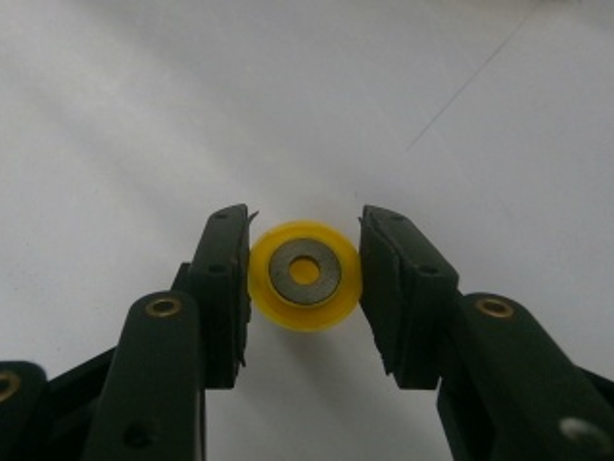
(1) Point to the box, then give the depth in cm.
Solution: No box in view, so I can't say.
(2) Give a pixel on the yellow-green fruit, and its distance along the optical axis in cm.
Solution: This photo doesn't show any yellow-green fruit.
